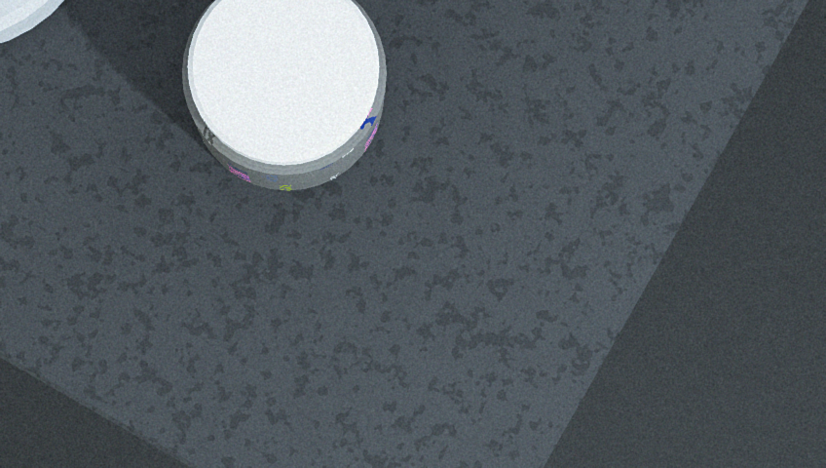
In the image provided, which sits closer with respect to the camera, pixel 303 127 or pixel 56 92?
pixel 303 127

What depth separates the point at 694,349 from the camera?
181.9 cm

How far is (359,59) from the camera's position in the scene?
42.30 inches

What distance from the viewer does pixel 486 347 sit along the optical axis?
1163mm

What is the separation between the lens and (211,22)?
1.074 meters

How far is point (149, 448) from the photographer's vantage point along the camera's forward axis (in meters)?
1.805

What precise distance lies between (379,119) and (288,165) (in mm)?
66

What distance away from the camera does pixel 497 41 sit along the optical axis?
1.172 m

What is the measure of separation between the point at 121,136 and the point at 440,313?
0.499ft

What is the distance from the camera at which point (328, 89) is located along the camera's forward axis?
1073 mm

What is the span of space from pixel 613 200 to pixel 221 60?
0.627 ft

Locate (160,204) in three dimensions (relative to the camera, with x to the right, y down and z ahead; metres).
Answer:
(-0.105, -0.012, 1.163)

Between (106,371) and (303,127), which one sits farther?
(106,371)

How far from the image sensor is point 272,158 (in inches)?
42.19

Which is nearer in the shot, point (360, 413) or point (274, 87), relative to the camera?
point (274, 87)

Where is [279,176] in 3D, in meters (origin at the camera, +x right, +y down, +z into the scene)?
(-0.053, -0.022, 1.100)

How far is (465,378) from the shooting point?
1.161 meters

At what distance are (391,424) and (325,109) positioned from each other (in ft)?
0.509

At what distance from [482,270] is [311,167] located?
11.0 cm

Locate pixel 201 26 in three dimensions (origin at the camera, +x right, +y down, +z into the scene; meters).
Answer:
(-0.081, -0.079, 1.074)

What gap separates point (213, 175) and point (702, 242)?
0.713 m
